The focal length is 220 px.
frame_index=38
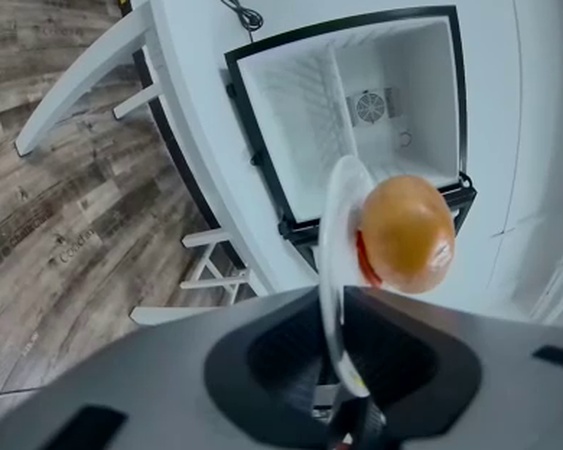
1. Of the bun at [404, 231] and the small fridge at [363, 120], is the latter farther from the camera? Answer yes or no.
yes
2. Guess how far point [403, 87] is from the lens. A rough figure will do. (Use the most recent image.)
18 inches
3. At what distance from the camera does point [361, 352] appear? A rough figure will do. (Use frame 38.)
4 inches
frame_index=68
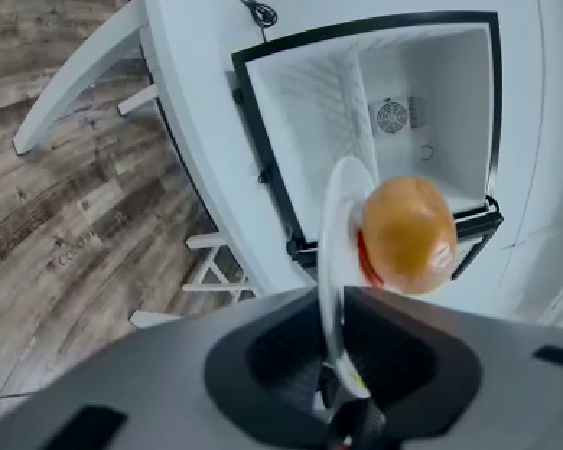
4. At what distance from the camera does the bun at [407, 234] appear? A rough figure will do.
4 inches
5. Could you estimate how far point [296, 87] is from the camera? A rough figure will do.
19 inches
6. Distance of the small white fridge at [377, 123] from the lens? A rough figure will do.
19 inches
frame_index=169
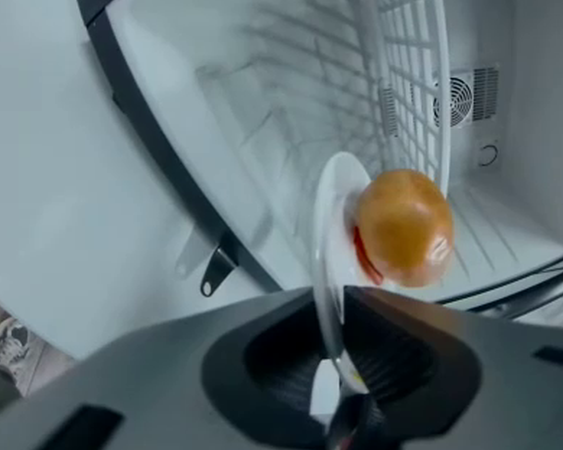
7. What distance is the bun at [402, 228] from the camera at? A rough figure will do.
4 inches
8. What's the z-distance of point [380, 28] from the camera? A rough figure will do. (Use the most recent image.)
7 inches
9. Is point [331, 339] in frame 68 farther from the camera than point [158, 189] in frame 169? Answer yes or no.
no
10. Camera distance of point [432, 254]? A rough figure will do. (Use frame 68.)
4 inches
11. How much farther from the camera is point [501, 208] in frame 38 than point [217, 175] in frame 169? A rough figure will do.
38 inches
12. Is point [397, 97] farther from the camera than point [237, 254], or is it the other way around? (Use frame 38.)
point [237, 254]
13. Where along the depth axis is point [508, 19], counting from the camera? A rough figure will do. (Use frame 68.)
14 inches
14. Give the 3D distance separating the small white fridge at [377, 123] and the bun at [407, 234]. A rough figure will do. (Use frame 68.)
19 inches
